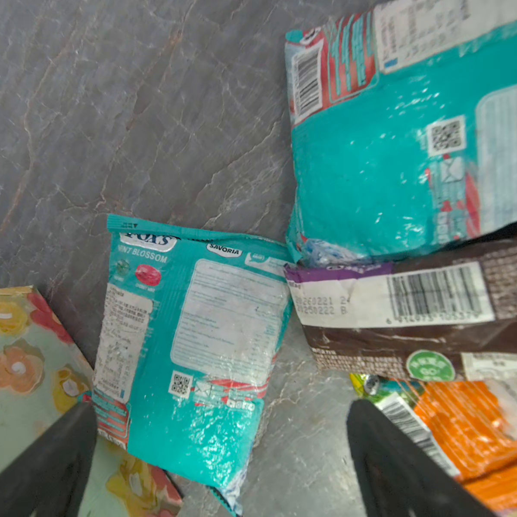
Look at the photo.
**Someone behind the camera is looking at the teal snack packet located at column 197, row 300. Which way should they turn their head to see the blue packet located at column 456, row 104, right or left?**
right

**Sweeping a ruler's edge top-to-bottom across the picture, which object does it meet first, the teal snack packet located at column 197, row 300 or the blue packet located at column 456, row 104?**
the blue packet

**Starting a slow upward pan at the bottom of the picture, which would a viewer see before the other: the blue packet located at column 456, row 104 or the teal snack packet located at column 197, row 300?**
the teal snack packet

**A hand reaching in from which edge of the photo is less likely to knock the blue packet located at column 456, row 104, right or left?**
left

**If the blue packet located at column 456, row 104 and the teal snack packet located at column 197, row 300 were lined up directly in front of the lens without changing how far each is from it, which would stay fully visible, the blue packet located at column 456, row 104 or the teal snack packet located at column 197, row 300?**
the blue packet

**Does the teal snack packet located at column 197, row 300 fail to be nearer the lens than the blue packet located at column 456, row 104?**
yes

